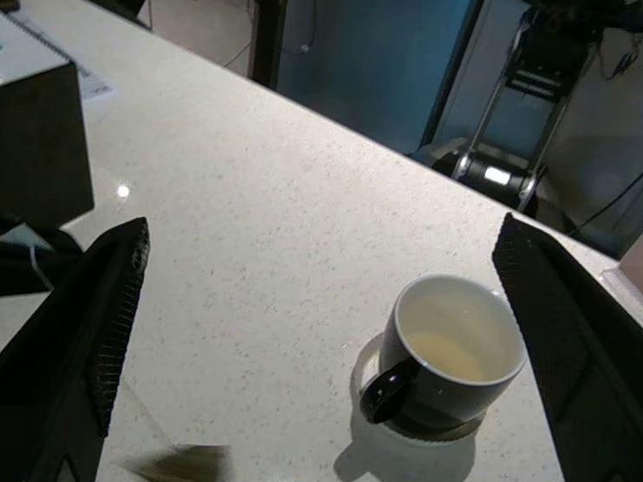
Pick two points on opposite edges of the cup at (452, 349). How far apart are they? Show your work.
Actual span ≈ 10.5 cm
Endpoints: (425, 429), (476, 283)
Apparent span = √((476 - 425)² + (429 - 283)²) = 155 px
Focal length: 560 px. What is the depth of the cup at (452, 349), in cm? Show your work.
Distance = focal length × actual span / apparent span = 560 × 10.5 / 155 = 37.9 cm
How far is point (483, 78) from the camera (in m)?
1.715
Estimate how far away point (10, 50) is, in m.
0.426
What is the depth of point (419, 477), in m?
0.385
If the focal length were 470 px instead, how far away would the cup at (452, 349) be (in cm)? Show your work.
Distance = focal length × actual span / apparent span = 470 × 10.5 / 155 = 31.8 cm
